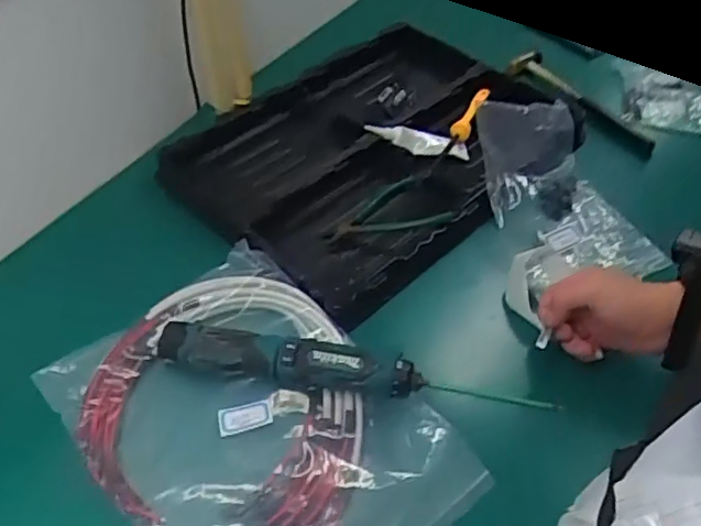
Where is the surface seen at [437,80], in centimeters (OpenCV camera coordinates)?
(13.2, -27.6, 104.3)

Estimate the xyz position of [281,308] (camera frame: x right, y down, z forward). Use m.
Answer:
(-0.075, 0.049, 0.743)

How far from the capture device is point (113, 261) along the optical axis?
803mm

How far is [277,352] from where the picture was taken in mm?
674

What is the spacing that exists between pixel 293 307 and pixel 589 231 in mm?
380

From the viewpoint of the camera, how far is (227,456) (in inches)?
25.62

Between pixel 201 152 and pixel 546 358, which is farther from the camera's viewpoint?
pixel 201 152

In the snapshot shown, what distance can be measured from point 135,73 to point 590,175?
1.954 ft

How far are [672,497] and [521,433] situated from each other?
0.313 m

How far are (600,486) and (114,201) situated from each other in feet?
2.020

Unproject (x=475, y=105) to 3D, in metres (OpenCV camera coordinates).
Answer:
(0.175, -0.220, 0.960)

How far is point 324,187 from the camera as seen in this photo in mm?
863

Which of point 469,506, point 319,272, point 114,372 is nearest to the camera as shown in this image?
point 469,506

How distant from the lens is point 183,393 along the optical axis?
27.89 inches

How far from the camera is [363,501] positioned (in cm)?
61.2

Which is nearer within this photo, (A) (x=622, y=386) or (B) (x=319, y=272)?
(A) (x=622, y=386)

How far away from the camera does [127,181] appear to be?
0.859 meters

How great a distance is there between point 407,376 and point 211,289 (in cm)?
24.5

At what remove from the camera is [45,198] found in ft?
4.330

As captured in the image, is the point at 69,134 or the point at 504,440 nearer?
the point at 504,440

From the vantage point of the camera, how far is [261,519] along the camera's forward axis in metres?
0.608

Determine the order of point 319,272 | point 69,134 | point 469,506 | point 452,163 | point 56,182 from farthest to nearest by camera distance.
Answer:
point 56,182
point 69,134
point 452,163
point 319,272
point 469,506

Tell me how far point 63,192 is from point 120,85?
475 mm
